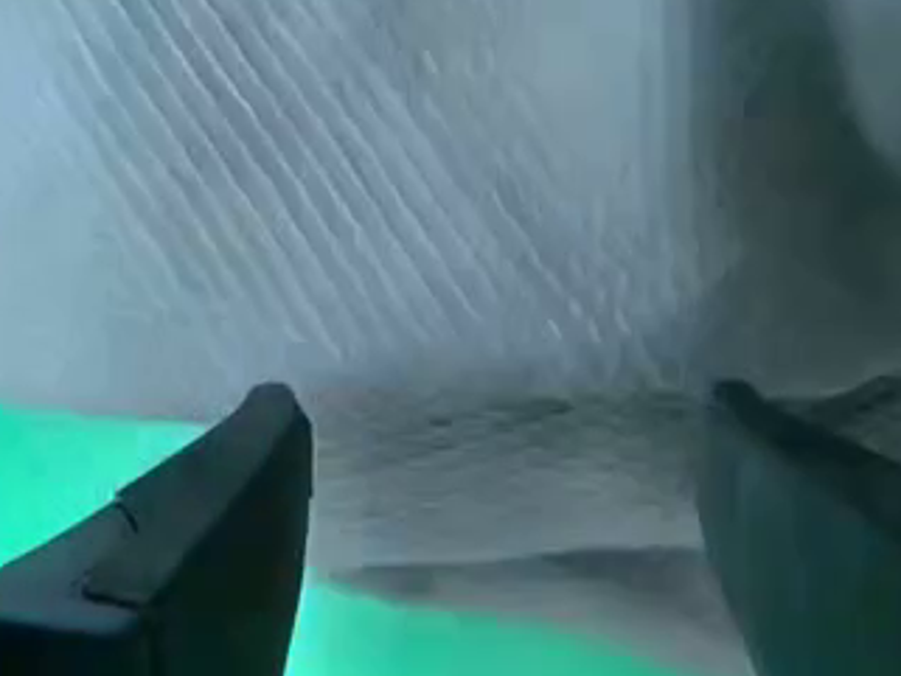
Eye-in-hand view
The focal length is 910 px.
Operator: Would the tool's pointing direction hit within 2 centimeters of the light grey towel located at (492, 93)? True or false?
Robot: False.
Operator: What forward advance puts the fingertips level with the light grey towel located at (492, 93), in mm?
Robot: Approximately 7 millimeters.
